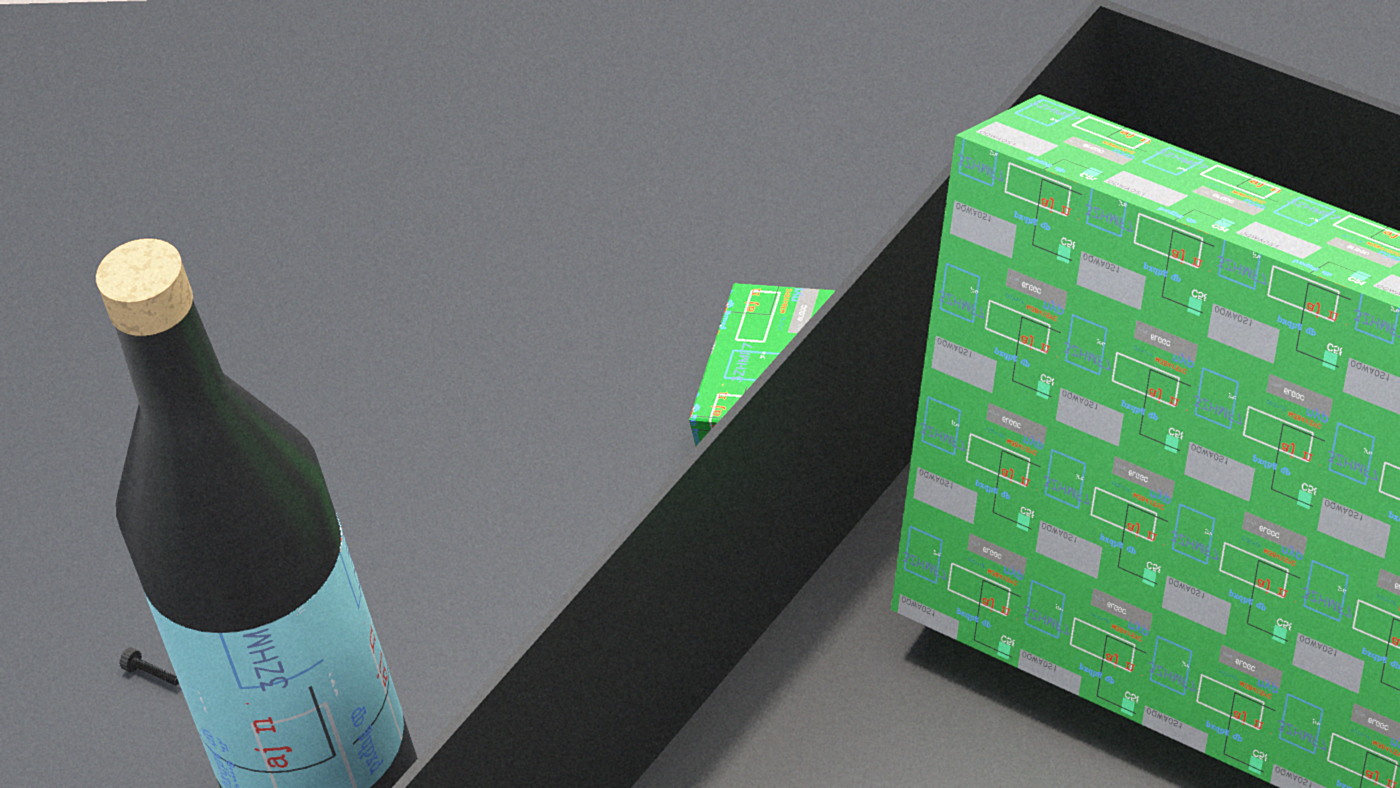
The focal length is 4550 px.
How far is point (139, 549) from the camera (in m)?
1.635
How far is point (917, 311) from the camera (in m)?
1.810
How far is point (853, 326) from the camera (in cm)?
177.2
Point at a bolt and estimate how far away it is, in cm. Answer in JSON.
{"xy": [136, 661], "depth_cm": 184.2}
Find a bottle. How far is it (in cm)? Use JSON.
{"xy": [243, 557], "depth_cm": 162.4}
